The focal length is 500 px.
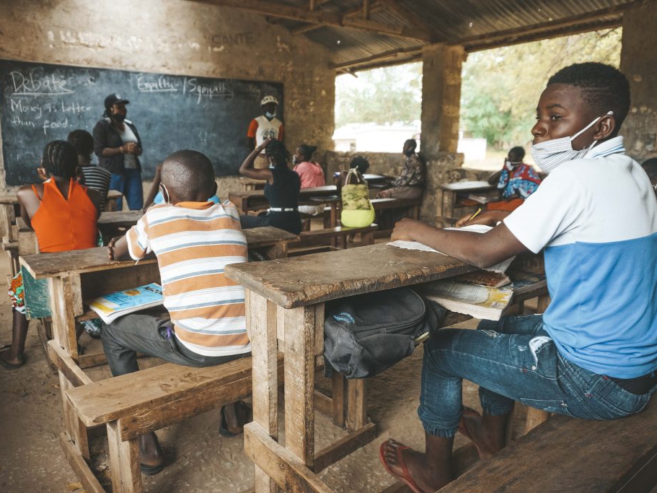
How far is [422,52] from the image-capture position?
27.2 feet

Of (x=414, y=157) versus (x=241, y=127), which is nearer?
(x=414, y=157)

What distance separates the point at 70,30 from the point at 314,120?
13.9 ft

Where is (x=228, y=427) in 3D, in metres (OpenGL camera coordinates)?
(-0.47, -0.85, -2.38)

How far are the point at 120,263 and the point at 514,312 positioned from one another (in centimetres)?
232

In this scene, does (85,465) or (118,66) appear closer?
(85,465)

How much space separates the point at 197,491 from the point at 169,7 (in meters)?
7.60

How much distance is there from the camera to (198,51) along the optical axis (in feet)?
26.8

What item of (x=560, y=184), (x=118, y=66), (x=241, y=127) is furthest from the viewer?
(x=241, y=127)

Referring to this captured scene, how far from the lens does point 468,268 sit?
1571mm

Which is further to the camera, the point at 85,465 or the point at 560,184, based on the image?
the point at 85,465

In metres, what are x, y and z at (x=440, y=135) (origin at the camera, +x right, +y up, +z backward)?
(1.77, 1.75, -7.92)

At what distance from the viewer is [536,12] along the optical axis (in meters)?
6.48

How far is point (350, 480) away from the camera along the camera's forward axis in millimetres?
2082

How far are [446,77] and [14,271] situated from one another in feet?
21.0

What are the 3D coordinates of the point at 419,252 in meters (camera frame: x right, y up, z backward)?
(0.30, -0.02, -1.63)

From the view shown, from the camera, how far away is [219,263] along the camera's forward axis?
1795mm

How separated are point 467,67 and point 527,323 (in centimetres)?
2678

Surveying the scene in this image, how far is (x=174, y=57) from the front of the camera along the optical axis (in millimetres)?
7950

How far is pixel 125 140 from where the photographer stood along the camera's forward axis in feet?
18.3

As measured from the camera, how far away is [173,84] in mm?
8045

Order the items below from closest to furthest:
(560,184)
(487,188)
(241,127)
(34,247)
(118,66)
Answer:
(560,184) < (34,247) < (487,188) < (118,66) < (241,127)

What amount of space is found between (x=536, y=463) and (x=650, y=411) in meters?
0.49
